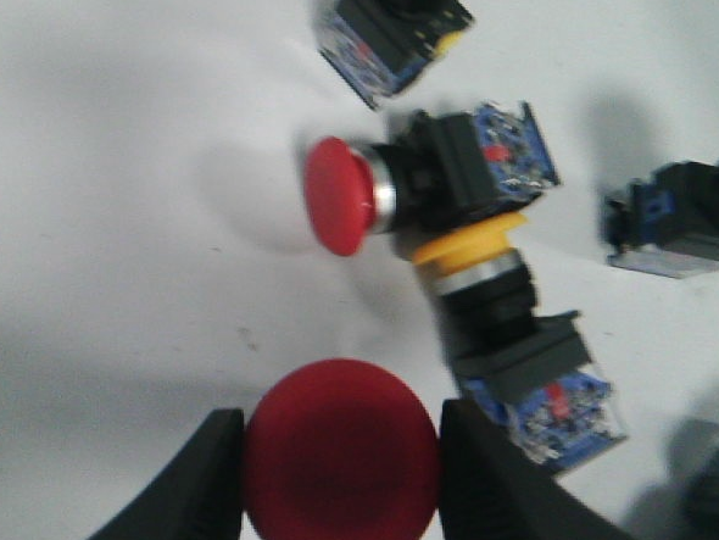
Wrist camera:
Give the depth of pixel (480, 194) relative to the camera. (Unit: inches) 6.8
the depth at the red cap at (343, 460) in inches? 3.8
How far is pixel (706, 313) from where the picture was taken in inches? 9.3
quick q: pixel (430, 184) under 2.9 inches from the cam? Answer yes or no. no
